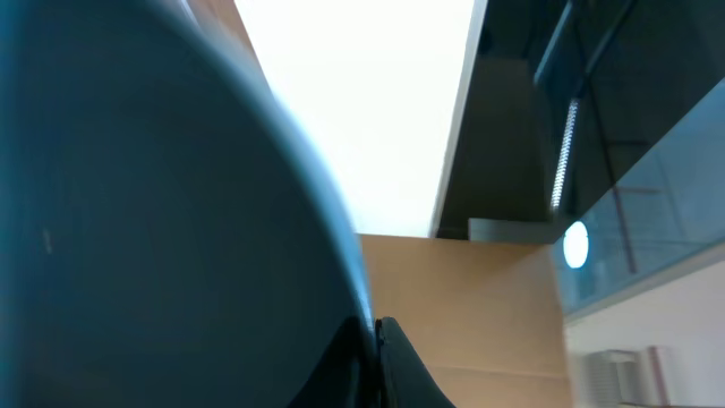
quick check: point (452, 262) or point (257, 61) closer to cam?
point (257, 61)
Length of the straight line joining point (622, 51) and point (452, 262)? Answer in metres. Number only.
1.22
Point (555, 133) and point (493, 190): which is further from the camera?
point (555, 133)
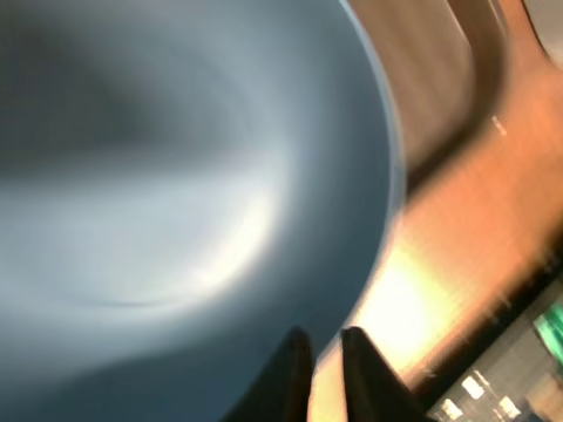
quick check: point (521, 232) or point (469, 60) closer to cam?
point (469, 60)
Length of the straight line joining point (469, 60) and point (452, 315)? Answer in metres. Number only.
0.15
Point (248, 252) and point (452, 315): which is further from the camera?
point (452, 315)
